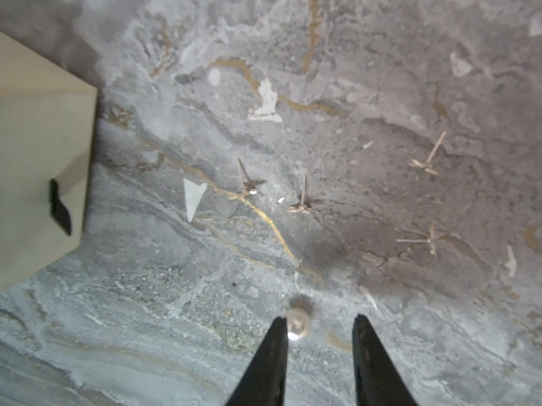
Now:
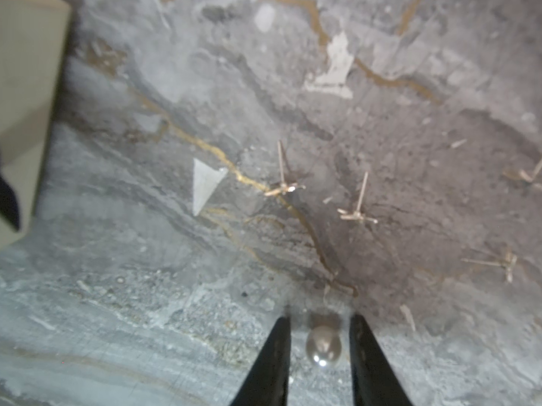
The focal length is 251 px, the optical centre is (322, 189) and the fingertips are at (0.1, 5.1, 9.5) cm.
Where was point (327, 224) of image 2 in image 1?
[285, 219]
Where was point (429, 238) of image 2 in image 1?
[366, 223]
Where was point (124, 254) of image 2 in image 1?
[145, 257]
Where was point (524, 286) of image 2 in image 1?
[459, 261]
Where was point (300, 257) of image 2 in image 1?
[270, 248]
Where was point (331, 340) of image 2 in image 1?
[303, 319]
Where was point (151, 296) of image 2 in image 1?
[167, 291]
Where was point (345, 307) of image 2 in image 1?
[313, 291]
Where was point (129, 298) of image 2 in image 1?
[151, 293]
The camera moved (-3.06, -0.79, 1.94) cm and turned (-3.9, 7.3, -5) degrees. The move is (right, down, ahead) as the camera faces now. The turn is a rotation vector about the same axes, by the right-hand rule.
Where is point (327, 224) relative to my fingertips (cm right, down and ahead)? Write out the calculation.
Same point in image 1: (285, 219)
Lens distortion: small
Corrected for the turn = (285, 219) rotated by (3.9, -7.3, 5) degrees = (250, 198)
Shift in x = 250 - 327 = -77 px
Pixels from centre = 250 - 322 = -72 px
Depth = (focal length × move right - pixels from centre × move ahead) / shift = (251 × (-3.06) - (-72) × 1.94) / (-77) = (-768.06 - (-139.68)) / (-77) = -628.38 / (-77) = 8.2 cm
Right of the camera = (x - centre x) × depth / focal length = (327 - 322) × 8.2 / 251 = 0.2 cm
Down from the camera = (y - centre y) × depth / focal length = (224 - 189) × 8.2 / 251 = 1.1 cm
Offset = (right, down, depth) - fingertips = (0.2, 1.1, 8.2) - (0.1, 5.1, 9.5) = (0.1, -4.0, -1.3) cm
Between the fingers? no
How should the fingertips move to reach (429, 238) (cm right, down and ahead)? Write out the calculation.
Same point in image 1: (366, 223)
Lens distortion: small
Corrected for the turn = (366, 223) rotated by (3.9, -7.3, 5) degrees = (331, 208)
Shift in x = 331 - 429 = -98 px
Pixels from centre = 331 - 322 = 9 px
Depth = (focal length × move right - pixels from centre × move ahead) / shift = (251 × (-3.06) - 9 × 1.94) / (-98) = (-768.06 - 17.46) / (-98) = -785.52 / (-98) = 8.0 cm
Right of the camera = (x - centre x) × depth / focal length = (429 - 322) × 8.0 / 251 = 3.4 cm
Down from the camera = (y - centre y) × depth / focal length = (238 - 189) × 8.0 / 251 = 1.6 cm
Offset = (right, down, depth) - fingertips = (3.4, 1.6, 8.0) - (0.1, 5.1, 9.5) = (3.3, -3.5, -1.5) cm
Between the fingers? no
